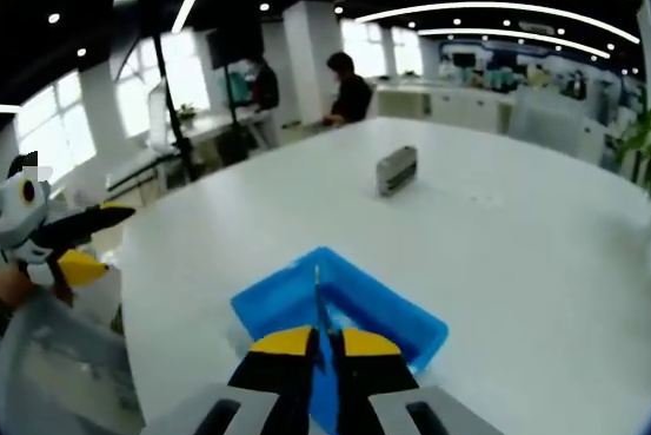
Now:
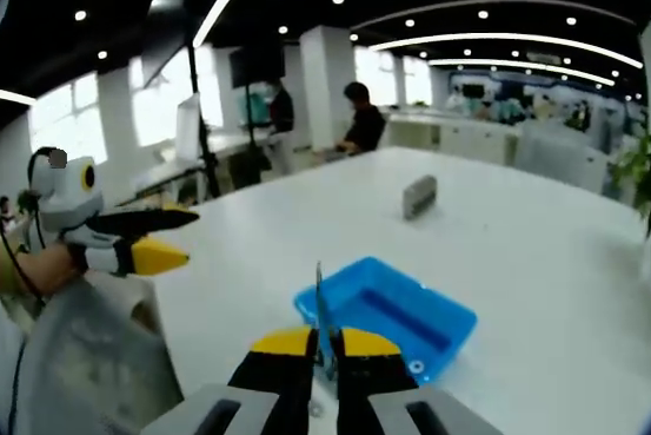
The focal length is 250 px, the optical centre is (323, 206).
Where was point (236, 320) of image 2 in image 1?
[190, 318]
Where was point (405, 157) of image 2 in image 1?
[384, 128]
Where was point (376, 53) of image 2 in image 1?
[362, 25]
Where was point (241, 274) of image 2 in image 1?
[201, 267]
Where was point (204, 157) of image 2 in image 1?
[177, 143]
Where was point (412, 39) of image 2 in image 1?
[399, 10]
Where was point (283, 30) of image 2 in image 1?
[264, 7]
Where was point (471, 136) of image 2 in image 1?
[462, 104]
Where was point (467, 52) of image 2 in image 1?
[457, 21]
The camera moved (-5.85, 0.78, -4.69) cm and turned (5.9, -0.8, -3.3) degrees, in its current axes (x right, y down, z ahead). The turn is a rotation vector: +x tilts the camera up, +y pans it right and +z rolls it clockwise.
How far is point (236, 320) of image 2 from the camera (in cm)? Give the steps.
Same point in image 1: (190, 318)
Lens distortion: too large to triangulate
Depth ≈ 30.0 cm
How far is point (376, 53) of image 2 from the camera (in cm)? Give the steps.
Same point in image 1: (362, 25)
Lens distortion: too large to triangulate
Depth ≈ 483.7 cm
